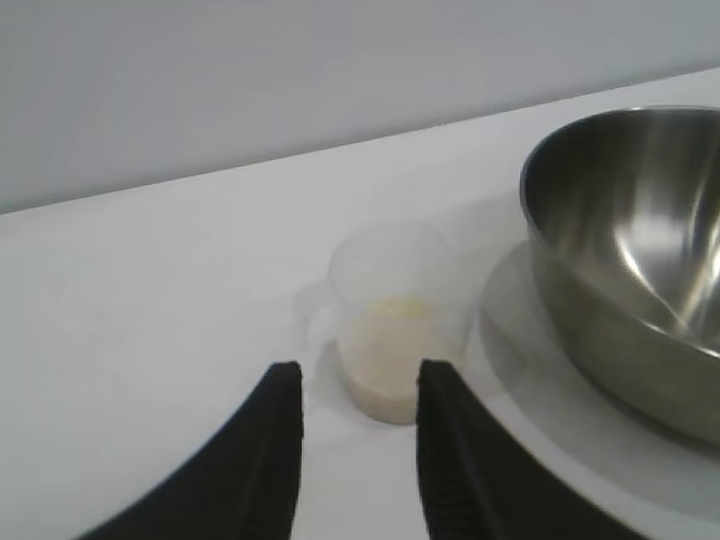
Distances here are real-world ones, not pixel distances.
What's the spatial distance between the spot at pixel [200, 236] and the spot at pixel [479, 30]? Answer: 28.2 cm
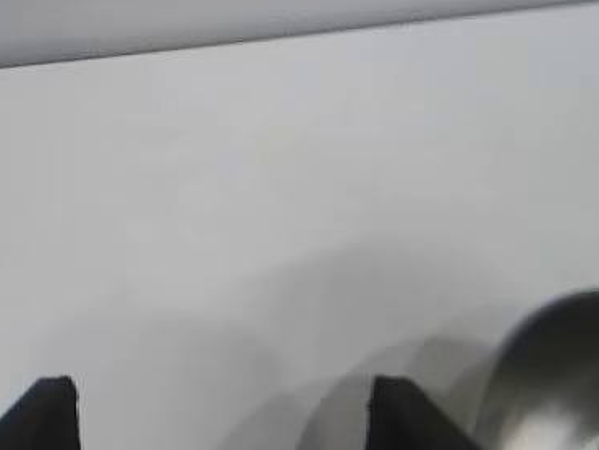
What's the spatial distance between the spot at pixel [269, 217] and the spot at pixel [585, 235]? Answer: 19.8 cm
